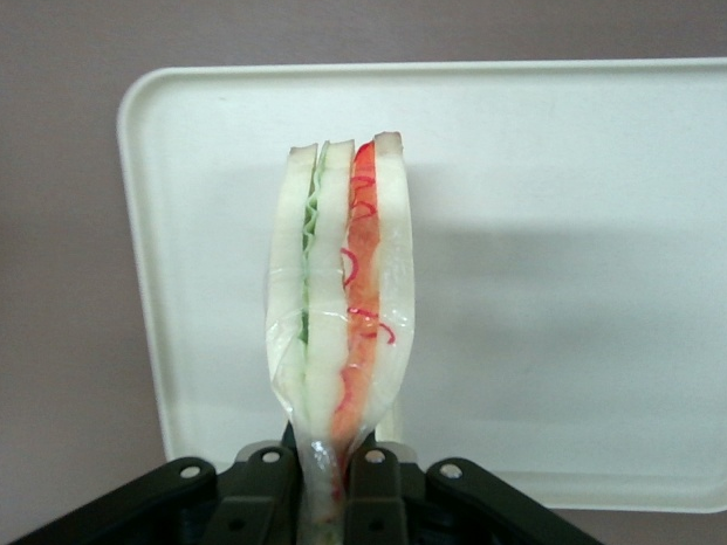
Depth to the spot at (x=73, y=184), please. Answer in centimeters.
Answer:
27.0 cm
How far does the spot at (x=436, y=449) lie from the point of view of this shot? Answer in centimeters.
Answer:
29.5 cm
What depth would a depth sensor at the camera report for the spot at (x=700, y=346)? Answer in centimeters.
Answer:
26.4 cm
What is the depth value of the spot at (x=576, y=492)? Answer in centimeters.
Answer:
29.6 cm
Straight-line distance, the spot at (x=73, y=184) to the spot at (x=436, y=449)? Answer in centimeters.
Answer:
27.8 cm
